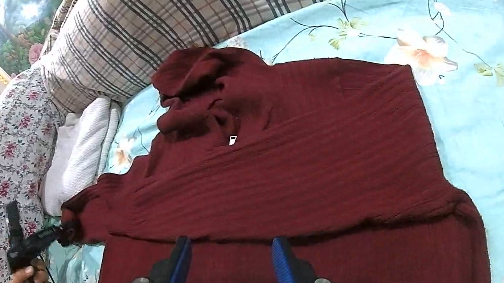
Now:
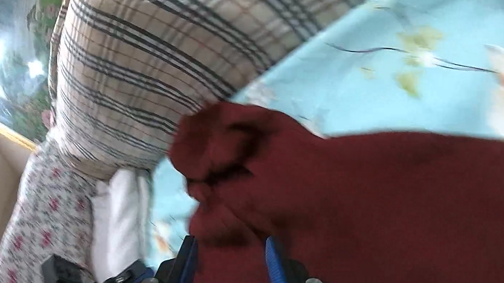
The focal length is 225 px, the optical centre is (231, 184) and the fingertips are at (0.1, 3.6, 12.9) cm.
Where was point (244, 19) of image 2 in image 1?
out of view
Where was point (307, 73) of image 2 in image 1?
[271, 33]
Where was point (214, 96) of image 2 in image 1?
[202, 41]
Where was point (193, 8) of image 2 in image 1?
out of view
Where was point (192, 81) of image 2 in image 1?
[190, 28]
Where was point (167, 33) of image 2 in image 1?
out of view
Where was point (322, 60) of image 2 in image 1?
[284, 27]
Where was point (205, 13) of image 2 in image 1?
out of view
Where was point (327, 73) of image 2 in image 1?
[284, 35]
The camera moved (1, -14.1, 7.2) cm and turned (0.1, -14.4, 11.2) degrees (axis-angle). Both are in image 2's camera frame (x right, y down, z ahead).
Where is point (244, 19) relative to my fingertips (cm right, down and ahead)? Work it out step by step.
Same point in image 1: out of view, so can't triangulate
Estimated depth ≈ 20.5 cm
Right of the camera ≈ 1.4 cm
Down from the camera ≈ -18.8 cm
From the fingertips = (right, down, depth) - fingertips = (1.4, -18.8, 20.5) - (0.1, 3.6, 12.9) = (1.3, -22.4, 7.6) cm
Between the fingers? no
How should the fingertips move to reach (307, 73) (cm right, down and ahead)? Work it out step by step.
Same point in image 1: (271, 33)
Lens distortion: too large to triangulate
Estimated depth ≈ 21.6 cm
Right of the camera ≈ 8.4 cm
Down from the camera ≈ -12.3 cm
From the fingertips = (right, down, depth) - fingertips = (8.4, -12.3, 21.6) - (0.1, 3.6, 12.9) = (8.3, -15.9, 8.7) cm
Between the fingers? no
